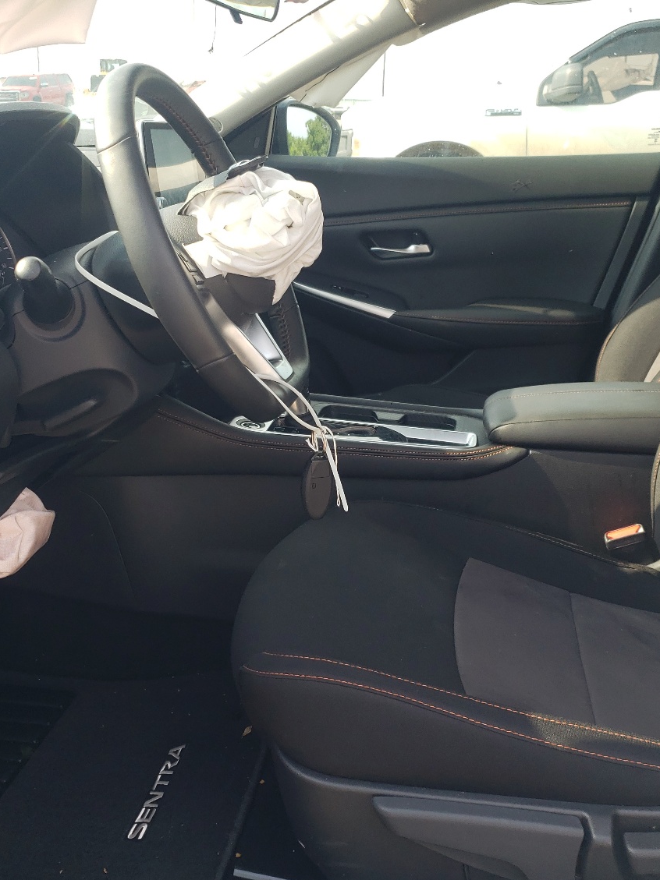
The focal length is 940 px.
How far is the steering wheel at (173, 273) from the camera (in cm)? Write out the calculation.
Edge pixels: (117, 69), (274, 418)
Physical size ≈ 38.3 cm
Size in the image = √((274 - 117)² + (418 - 69)²) = 383 px
Distance from the camera = focal length · physical size / size in the image = 940 · 38.3 / 383 = 94.0 cm
